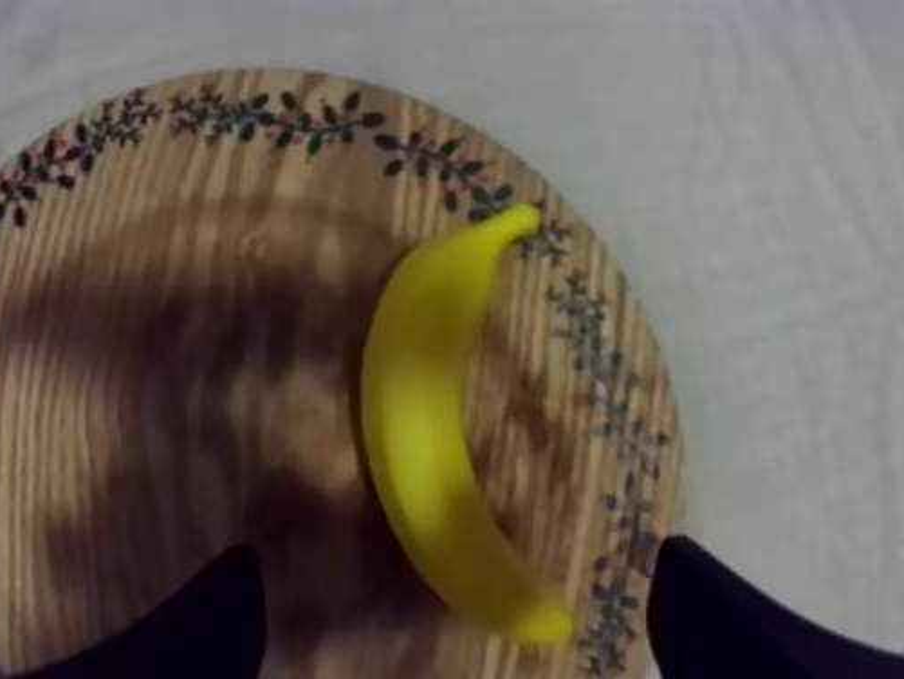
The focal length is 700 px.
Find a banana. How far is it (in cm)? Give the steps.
Pixel: (471, 566)
Edge pixels: (443, 236), (474, 621)
Size in the image = sqrt((474 - 443)^2 + (621 - 236)^2) = 386 px
Actual size: about 13.4 cm
Distance from the camera = focal length * actual size / size in the image = 700 * 13.4 / 386 = 24.3 cm
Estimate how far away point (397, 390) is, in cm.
22.6
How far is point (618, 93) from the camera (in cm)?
27.7
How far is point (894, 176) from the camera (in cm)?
29.4
